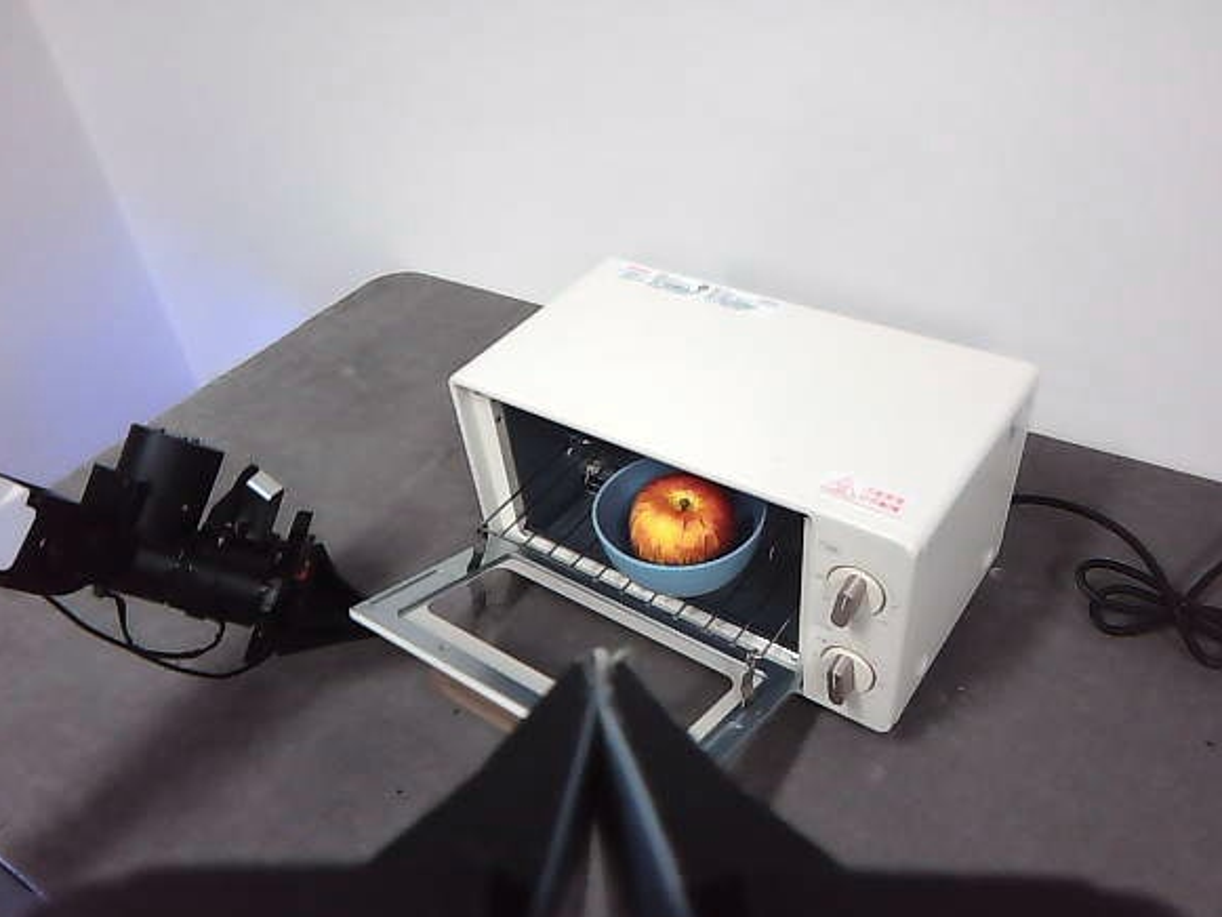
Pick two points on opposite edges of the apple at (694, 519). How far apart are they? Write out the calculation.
Physical size ≈ 7.3 cm
Endpoints: (629, 519), (735, 519)
Size in the image = 735 − 629 = 106 px
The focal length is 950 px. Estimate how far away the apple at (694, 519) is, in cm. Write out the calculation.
Depth = focal length × physical size / size in the image = 950 × 7.3 / 106 = 65.4 cm
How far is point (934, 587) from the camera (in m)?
0.596
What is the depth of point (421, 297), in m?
1.212
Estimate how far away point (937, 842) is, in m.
0.608
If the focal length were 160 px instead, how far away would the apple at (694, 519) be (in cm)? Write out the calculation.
Depth = focal length × physical size / size in the image = 160 × 7.3 / 106 = 11.0 cm
